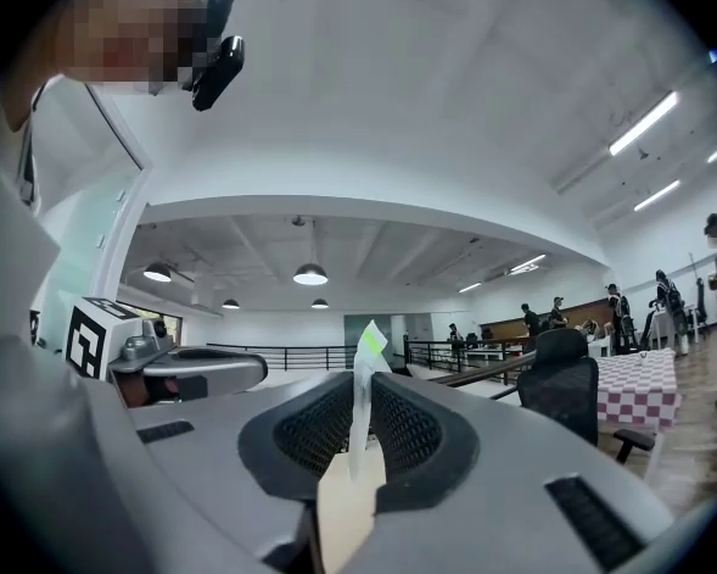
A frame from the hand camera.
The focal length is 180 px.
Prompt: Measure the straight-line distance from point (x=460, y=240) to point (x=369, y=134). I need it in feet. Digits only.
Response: 12.3

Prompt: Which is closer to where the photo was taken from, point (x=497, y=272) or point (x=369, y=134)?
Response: point (x=369, y=134)

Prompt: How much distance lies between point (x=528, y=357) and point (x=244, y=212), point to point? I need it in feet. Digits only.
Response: 8.5

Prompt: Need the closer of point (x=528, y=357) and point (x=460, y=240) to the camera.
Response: point (x=528, y=357)

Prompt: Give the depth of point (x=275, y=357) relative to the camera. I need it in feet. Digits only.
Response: 20.7

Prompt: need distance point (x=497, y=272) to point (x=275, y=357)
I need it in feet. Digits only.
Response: 27.4

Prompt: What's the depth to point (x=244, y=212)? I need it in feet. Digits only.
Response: 4.0

